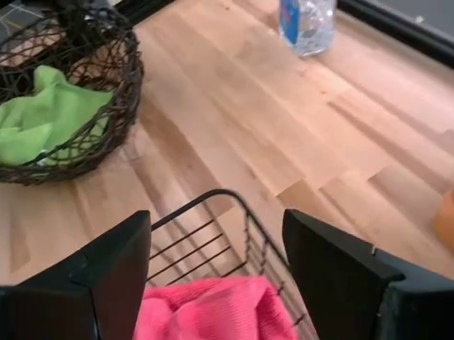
Aligning the TCP with the green towel seen at column 36, row 121 requires a shift to the left.
Along where the gripper points, the separation between its tips and the green towel seen at column 36, row 121 is 33 centimetres.
For the jaws to point directly at the pink towel seen at column 210, row 308, the camera frame direction is down.
Depth-wise, along the approach, the pink towel seen at column 210, row 308 lies in front of the fingers by 10 centimetres.
